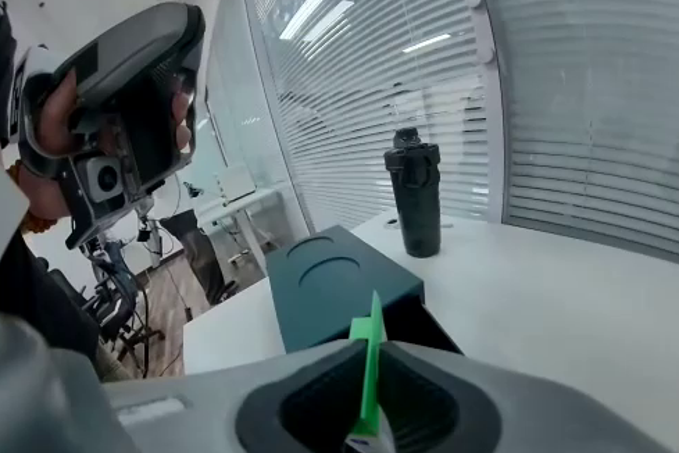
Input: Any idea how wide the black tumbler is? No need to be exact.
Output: 74 mm
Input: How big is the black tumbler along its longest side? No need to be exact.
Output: 220 mm
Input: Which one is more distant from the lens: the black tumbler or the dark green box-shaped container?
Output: The black tumbler
